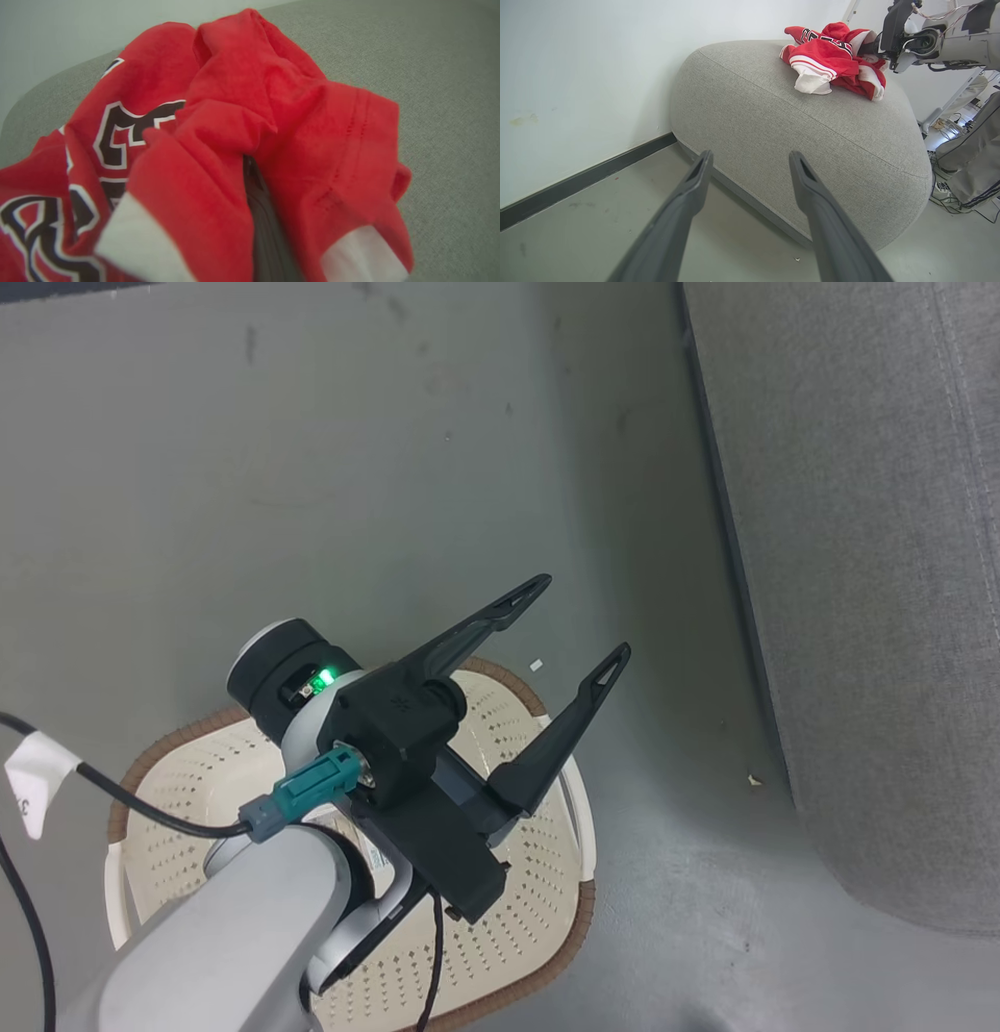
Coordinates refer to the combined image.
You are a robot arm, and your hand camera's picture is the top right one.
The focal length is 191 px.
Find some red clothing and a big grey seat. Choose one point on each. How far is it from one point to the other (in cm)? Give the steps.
Red clothing: at (832, 59), depth ≈ 32.1 cm
Big grey seat: at (774, 118), depth ≈ 32.8 cm
Difference across the image ≈ 14.2 cm
Depth difference = 32.8 − 32.1 = 0.7 cm
Distance = √(difference across the image² + depth difference²) = √(14.2² + 0.7²) = 14.2 cm
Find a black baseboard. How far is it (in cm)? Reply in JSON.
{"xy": [586, 179], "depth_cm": 40.8}
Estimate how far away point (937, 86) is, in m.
1.276
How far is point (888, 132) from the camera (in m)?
0.317
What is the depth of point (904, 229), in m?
0.303
